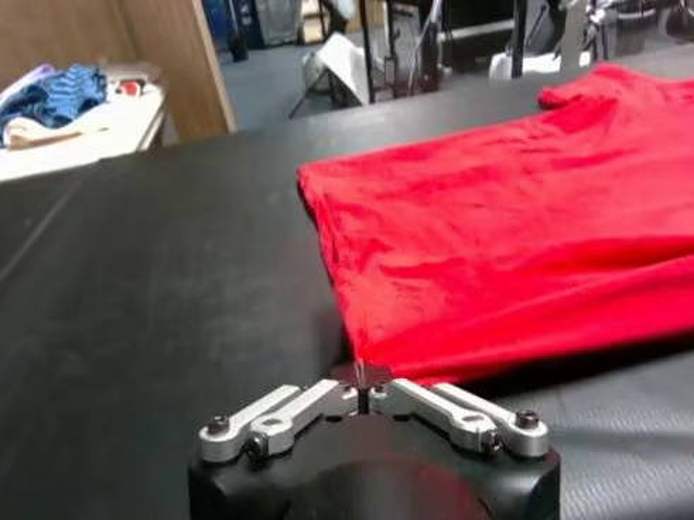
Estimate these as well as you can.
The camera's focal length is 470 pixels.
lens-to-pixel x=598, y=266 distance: 11.5 in
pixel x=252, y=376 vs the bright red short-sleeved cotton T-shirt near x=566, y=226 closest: pixel x=252, y=376
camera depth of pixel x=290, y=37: 227.0 in
